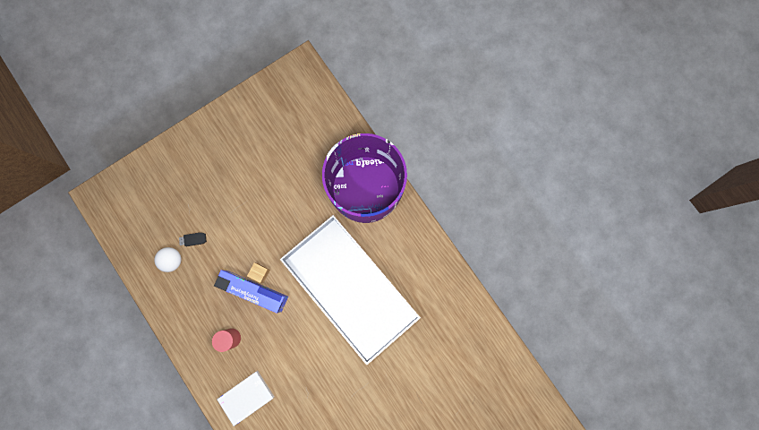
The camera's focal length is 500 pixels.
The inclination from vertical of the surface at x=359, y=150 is 4 deg.
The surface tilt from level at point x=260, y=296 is 0 deg.
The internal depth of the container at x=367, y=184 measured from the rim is 4 inches.
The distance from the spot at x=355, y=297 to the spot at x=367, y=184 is 8 inches.
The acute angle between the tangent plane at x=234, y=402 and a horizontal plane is 0 deg.
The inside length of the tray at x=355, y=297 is 9 inches.
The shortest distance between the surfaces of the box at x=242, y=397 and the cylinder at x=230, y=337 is 2 inches.
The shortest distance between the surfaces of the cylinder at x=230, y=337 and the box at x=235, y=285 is 2 inches.
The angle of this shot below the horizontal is 81 deg.
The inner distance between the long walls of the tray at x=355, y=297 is 4 inches.
